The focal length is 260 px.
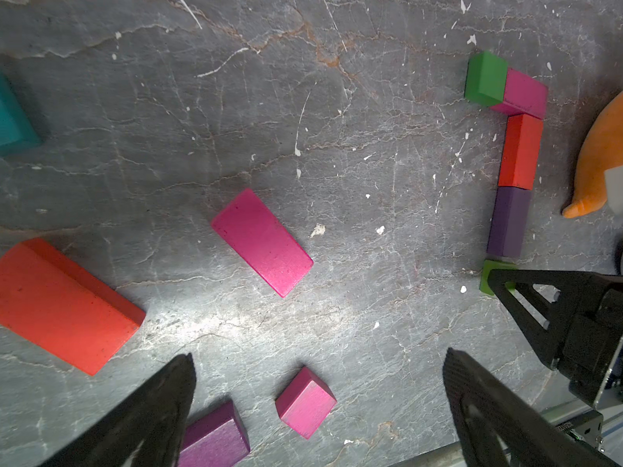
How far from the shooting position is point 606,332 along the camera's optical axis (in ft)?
0.480

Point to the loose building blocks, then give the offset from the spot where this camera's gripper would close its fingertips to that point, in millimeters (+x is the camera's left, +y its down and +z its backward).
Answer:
(263, 242), offset (31, -43, -56)

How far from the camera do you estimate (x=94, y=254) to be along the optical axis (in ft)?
0.450

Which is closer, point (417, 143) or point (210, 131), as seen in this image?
point (210, 131)

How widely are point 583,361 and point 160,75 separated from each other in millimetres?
285

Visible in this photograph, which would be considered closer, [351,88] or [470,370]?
[470,370]

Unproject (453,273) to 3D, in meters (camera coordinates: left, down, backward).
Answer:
(-0.129, 0.033, -0.233)

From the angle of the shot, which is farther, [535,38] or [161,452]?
[535,38]

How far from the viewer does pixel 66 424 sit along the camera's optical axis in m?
0.144

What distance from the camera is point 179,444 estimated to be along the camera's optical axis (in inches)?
3.62

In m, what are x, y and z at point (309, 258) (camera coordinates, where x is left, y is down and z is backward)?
(0.001, 0.014, -0.164)

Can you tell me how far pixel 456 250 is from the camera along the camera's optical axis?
0.230m

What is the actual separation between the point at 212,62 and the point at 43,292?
0.431ft

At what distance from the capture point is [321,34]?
161mm

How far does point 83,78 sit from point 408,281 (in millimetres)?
234

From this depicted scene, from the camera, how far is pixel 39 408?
0.456ft

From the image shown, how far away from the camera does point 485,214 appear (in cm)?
23.8
